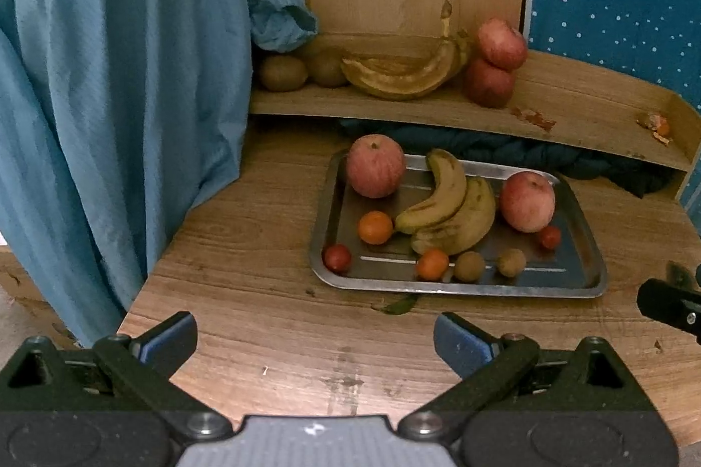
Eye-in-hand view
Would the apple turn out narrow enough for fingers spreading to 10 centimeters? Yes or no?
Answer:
Yes
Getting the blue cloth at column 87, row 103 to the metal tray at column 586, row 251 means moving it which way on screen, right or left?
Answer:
Right
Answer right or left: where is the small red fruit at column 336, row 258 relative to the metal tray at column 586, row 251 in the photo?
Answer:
Left
